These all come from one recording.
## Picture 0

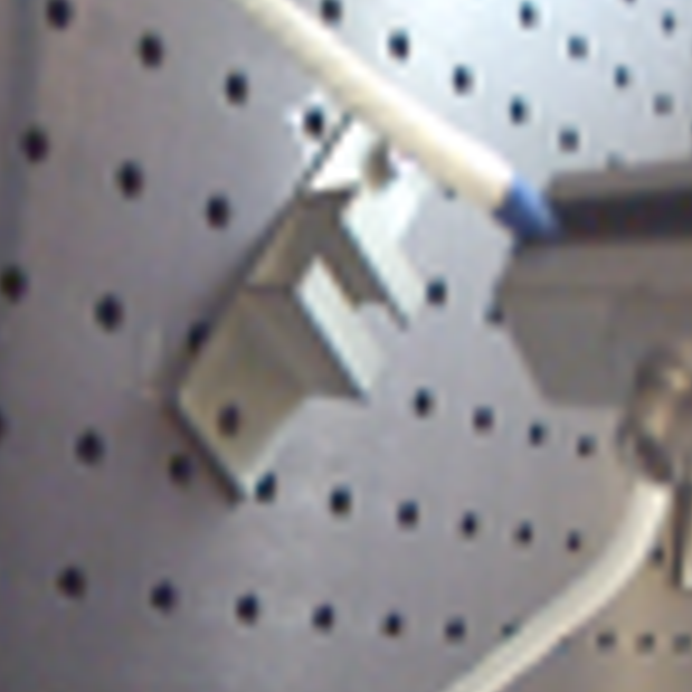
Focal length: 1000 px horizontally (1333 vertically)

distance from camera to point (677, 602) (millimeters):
365
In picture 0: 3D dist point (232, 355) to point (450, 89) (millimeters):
94
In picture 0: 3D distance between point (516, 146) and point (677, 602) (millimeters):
154
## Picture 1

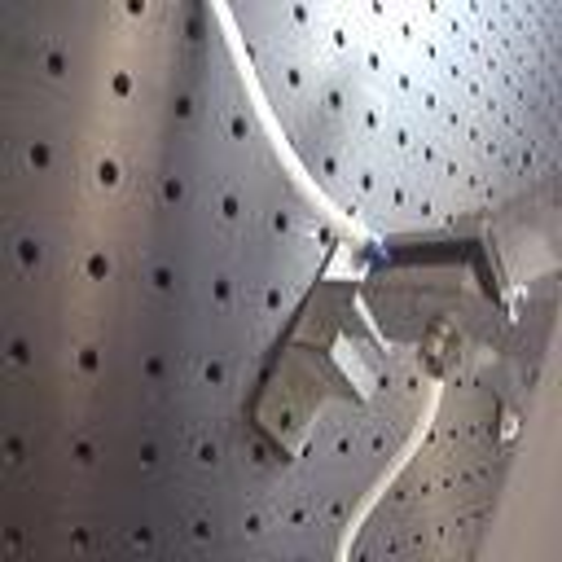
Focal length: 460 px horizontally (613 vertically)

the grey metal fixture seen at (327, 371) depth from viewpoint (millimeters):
185
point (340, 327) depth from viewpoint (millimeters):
206
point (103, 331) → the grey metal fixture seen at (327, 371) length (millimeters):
88
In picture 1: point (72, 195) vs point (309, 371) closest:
point (72, 195)
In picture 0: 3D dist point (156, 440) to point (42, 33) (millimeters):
78
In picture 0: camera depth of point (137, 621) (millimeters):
236
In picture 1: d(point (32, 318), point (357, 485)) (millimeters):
163
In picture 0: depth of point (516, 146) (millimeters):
307
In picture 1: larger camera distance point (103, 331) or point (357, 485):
point (357, 485)
